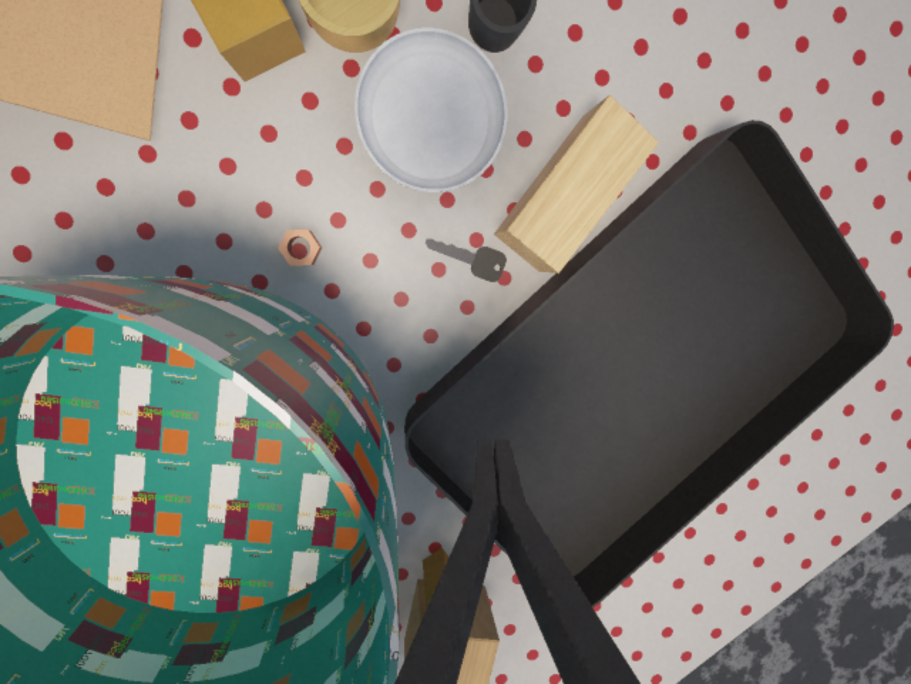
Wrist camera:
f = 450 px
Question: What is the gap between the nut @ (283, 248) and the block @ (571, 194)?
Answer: 10.0 centimetres

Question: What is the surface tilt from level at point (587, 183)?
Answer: 0 degrees

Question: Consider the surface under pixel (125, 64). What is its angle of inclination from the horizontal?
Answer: 26 degrees

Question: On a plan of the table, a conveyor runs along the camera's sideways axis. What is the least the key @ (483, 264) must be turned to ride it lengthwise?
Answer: 20 degrees

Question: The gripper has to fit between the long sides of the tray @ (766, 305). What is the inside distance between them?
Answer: 16.8 centimetres

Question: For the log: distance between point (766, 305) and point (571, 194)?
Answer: 16.7 centimetres

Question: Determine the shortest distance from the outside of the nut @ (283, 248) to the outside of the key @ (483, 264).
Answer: 5.9 centimetres

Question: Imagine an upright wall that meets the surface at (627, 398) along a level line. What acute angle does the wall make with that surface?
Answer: 90 degrees

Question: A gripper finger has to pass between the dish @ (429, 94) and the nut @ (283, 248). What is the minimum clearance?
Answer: 5.1 centimetres

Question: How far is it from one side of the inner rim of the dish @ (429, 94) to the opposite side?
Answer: 7.9 centimetres

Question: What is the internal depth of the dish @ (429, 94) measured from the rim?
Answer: 1.0 centimetres

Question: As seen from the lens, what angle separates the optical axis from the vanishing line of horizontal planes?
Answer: 78 degrees

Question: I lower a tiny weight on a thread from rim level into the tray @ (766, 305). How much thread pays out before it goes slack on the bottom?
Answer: 2.8 centimetres

